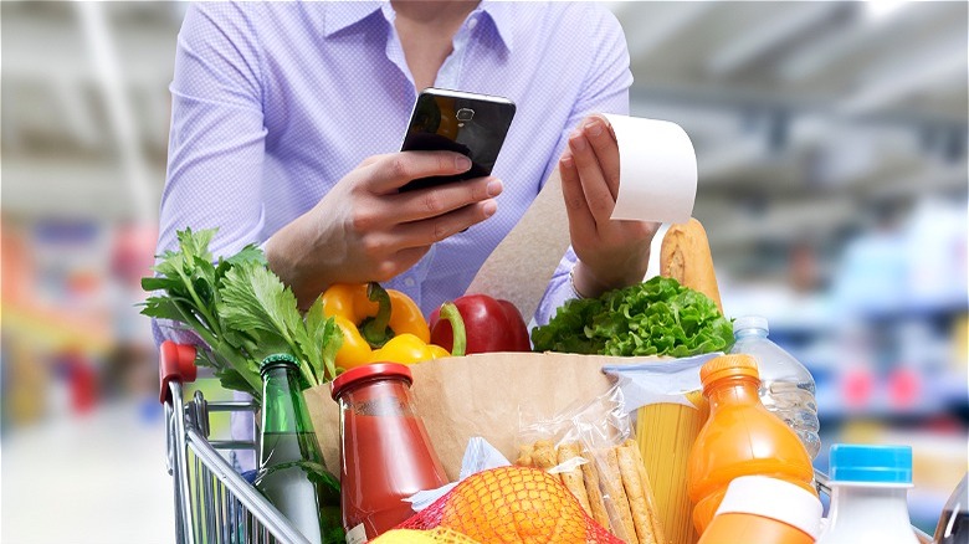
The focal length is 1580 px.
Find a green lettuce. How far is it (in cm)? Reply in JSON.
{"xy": [639, 322], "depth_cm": 117.9}
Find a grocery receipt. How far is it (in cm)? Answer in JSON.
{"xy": [636, 201], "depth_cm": 114.3}
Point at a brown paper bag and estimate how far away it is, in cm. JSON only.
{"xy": [480, 398], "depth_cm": 108.7}
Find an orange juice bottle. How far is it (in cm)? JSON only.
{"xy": [739, 439], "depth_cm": 97.0}
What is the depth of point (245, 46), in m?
1.456
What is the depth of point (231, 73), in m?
1.441
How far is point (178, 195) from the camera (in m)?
1.409
